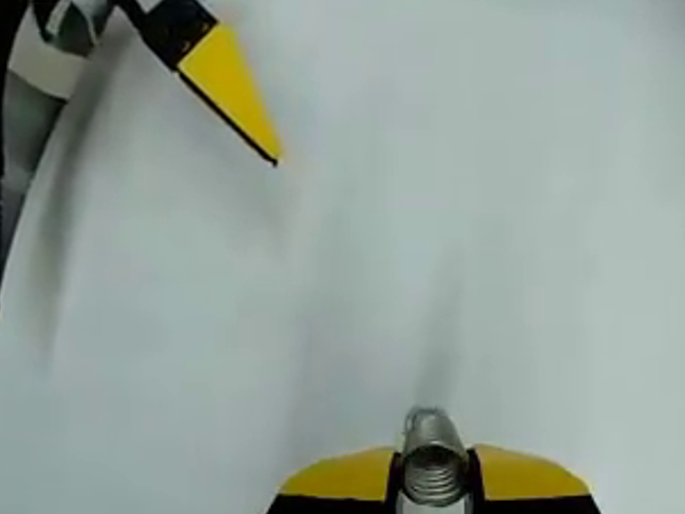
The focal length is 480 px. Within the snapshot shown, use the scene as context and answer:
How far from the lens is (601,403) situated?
0.166 meters

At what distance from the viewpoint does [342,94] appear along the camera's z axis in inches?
8.46

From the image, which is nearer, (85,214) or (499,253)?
(499,253)

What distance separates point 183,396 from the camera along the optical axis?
0.185 m

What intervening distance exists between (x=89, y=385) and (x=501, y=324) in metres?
0.180

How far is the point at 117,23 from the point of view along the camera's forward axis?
25.0 centimetres

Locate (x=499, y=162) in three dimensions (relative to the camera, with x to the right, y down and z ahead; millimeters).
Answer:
(67, -41, 198)

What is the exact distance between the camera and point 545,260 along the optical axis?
0.184 m

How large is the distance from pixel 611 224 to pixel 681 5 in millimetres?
174

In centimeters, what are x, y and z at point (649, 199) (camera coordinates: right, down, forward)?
(13.8, -2.6, 18.6)

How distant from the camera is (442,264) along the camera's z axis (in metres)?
0.189

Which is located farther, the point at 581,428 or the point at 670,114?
the point at 670,114

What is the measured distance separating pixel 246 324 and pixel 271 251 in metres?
0.031

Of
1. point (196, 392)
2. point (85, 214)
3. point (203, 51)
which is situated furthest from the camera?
point (85, 214)

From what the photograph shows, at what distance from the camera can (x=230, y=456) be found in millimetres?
177

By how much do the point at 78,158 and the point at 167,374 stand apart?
124mm

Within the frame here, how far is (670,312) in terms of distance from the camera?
17.1cm

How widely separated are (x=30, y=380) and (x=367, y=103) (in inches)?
8.32

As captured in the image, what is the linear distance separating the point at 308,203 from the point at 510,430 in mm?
123

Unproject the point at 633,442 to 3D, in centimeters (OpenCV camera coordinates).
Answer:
(11.5, 7.8, 15.9)

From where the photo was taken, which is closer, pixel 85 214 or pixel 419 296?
pixel 419 296

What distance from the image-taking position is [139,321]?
0.196 meters

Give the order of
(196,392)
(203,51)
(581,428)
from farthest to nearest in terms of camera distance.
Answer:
(196,392) → (581,428) → (203,51)
